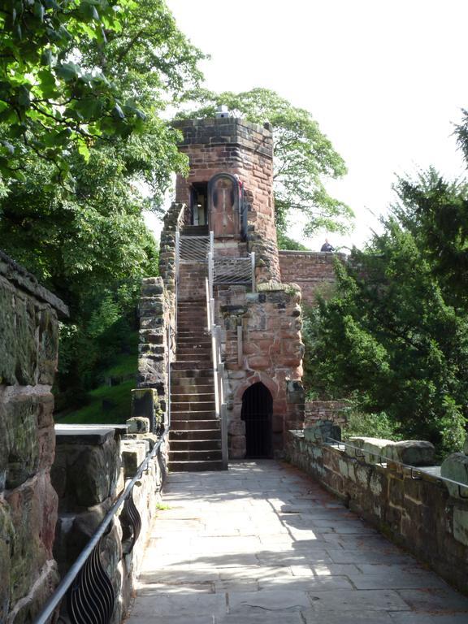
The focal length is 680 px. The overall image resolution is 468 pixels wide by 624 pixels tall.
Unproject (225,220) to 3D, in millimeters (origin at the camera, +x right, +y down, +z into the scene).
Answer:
(-308, -3298, 24625)

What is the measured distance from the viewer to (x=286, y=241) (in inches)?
1457

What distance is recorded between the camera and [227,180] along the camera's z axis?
25.1 meters

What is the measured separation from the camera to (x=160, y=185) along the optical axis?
1886 cm

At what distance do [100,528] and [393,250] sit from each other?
1371 cm

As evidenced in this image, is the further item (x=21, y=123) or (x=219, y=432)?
(x=219, y=432)

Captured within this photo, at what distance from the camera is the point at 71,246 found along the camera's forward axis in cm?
1484

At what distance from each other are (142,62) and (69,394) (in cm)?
1071

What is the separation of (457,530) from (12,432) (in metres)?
3.62

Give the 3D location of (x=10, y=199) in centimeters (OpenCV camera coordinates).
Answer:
(-484, -244, 1480)

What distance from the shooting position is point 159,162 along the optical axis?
58.6 ft

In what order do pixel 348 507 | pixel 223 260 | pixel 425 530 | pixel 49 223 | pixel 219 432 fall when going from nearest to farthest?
pixel 425 530 → pixel 348 507 → pixel 219 432 → pixel 49 223 → pixel 223 260

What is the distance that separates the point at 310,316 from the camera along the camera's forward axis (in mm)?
23484

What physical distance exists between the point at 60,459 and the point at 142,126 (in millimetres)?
2385

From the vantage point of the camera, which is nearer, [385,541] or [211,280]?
[385,541]

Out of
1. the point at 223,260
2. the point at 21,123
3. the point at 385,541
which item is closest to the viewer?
the point at 21,123

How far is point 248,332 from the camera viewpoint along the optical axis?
1497 centimetres

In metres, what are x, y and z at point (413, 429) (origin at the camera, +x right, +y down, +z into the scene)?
(3.37, 2.20, 12.77)

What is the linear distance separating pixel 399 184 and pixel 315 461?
5123 millimetres

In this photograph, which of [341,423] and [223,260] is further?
[223,260]

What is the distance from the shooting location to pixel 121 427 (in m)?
3.93

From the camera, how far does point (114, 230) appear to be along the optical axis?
591 inches

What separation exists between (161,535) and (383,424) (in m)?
10.6
